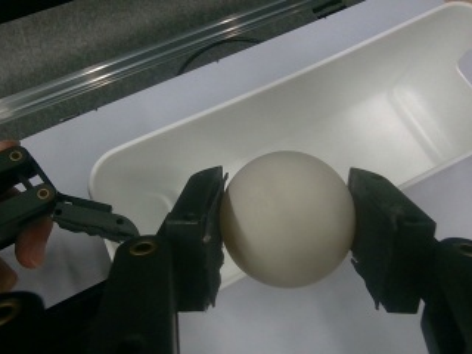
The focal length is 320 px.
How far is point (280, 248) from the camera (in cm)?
8.4
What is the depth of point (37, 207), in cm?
14.4
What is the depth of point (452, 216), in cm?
26.4
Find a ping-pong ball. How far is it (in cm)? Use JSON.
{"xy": [286, 217], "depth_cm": 8.5}
